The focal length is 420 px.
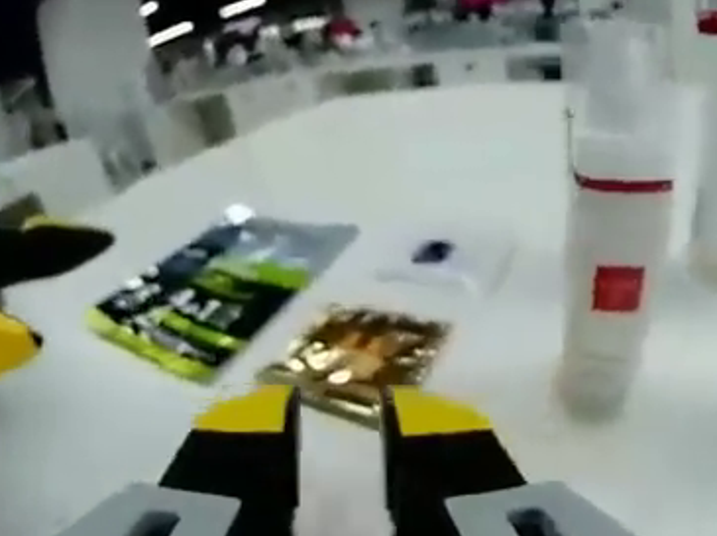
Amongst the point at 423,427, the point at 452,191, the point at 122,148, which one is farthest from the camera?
the point at 122,148

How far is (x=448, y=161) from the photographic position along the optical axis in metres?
0.40

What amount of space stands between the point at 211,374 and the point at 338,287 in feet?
0.28

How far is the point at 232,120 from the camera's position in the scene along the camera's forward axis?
2743 millimetres

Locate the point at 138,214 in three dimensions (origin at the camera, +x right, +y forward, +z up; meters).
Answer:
(-0.245, 0.418, 0.053)

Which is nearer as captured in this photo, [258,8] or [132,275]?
[132,275]

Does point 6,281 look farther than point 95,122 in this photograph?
No

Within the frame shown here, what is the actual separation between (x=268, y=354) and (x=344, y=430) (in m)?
0.06

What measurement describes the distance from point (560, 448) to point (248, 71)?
4.69 metres

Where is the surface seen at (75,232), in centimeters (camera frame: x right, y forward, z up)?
(-12.9, 15.9, 1.2)

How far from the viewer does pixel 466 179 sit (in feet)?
1.14

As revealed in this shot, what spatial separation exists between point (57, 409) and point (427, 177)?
1.096ft

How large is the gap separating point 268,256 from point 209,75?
174.60 inches

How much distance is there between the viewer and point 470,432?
0.09 meters

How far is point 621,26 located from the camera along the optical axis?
0.234 feet

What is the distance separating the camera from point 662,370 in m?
0.13

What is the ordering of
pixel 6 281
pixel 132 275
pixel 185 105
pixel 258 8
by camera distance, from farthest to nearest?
pixel 258 8, pixel 185 105, pixel 132 275, pixel 6 281

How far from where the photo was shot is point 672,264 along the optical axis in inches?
7.27

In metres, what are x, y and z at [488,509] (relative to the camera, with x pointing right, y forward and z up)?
(0.023, 0.064, -0.045)

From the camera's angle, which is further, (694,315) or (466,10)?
(466,10)

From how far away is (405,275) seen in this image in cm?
23.3

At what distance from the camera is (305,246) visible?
0.930 ft

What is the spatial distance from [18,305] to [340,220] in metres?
0.28
